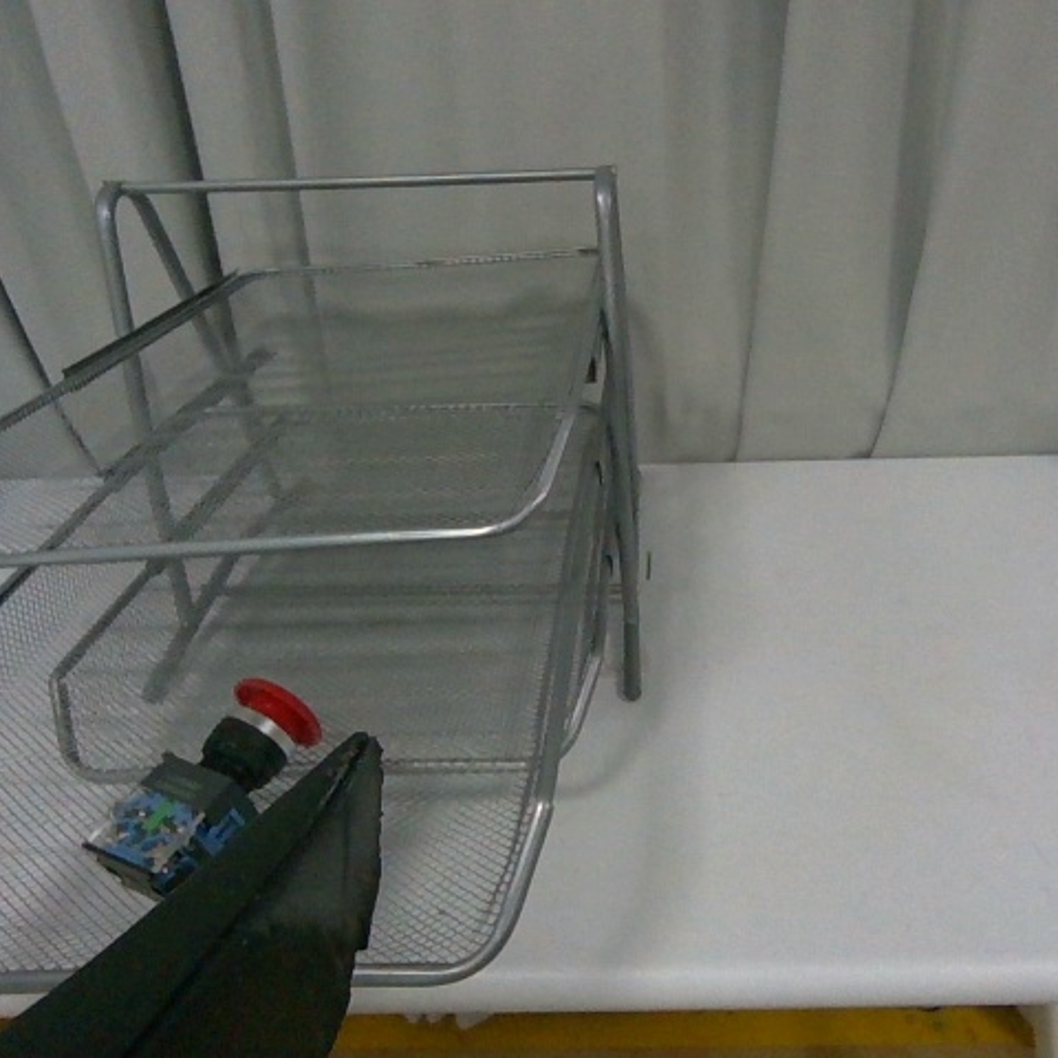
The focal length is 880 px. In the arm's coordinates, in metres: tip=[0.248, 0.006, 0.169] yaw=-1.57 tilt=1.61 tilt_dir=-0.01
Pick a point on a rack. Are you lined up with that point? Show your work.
Rack: pixel (505, 904)
Spot straight below the gripper: below the image
Offset right in the image ≈ -0.051 m
Offset up in the image ≈ 0.101 m
Image right, in the arm's axes = (cos(yaw), sin(yaw)) = (cos(-1.57), sin(-1.57)) = (0.001, -1.000)
Image up, in the arm's axes = (-sin(yaw), cos(yaw)) = (1.000, 0.001)
Move = offset right * image right + offset up * image up = -0.051 * (0.001, -1.000) + 0.101 * (1.000, 0.001) = (0.101, 0.051) m
New position = tip + move = (0.248, 0.006) + (0.101, 0.051) = (0.349, 0.057) m
Length of the move = sqrt(0.101^2 + 0.051^2) = 0.113 m
Lined up (within 0.02 m)? 0.113 >= 0.02, so no
